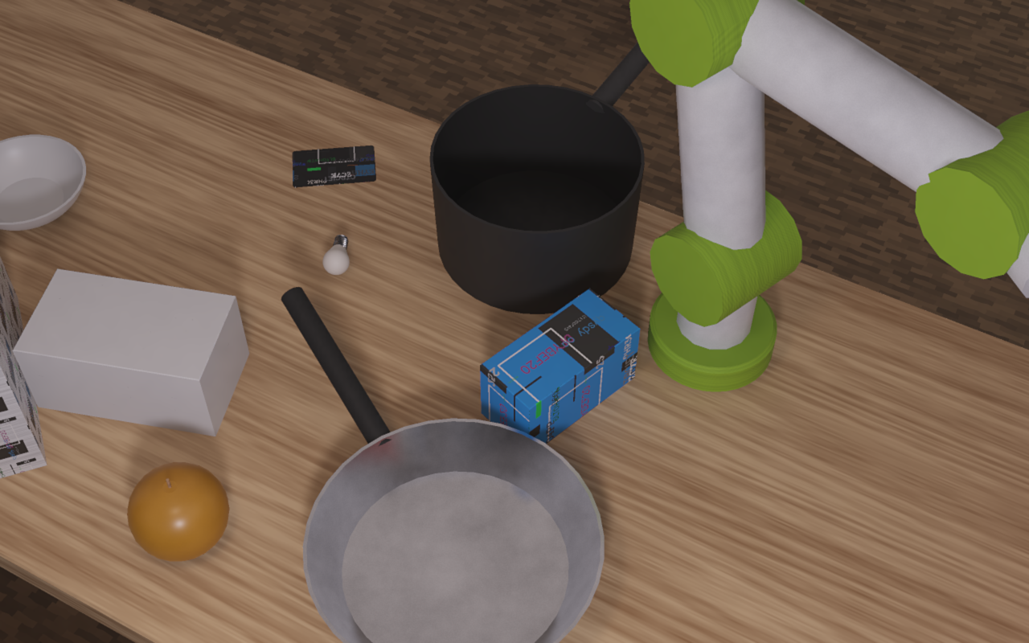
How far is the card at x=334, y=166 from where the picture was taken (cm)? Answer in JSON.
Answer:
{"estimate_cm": 141.8}
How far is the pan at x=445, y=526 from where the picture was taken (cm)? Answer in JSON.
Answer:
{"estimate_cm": 113.9}
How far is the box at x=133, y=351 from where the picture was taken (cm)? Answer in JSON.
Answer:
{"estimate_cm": 115.6}
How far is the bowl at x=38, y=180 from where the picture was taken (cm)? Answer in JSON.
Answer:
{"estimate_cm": 139.9}
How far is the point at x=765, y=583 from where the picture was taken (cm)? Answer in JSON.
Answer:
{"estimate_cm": 111.1}
